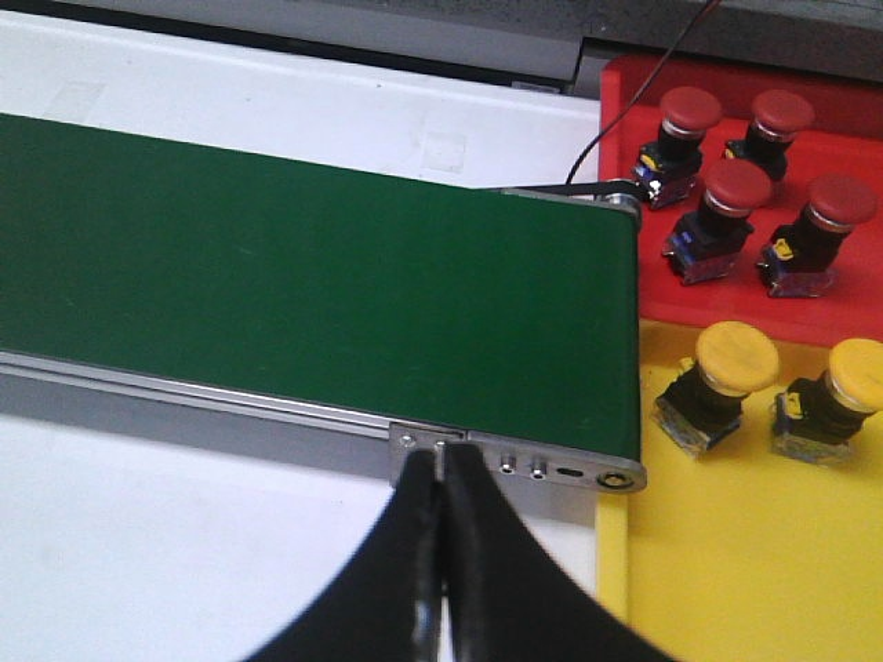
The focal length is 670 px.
I need the 3D location of the yellow button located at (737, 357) in the camera's coordinate frame (x right, y down, z forward). What is it in inches?

(5.3, 0.8, 12.4)

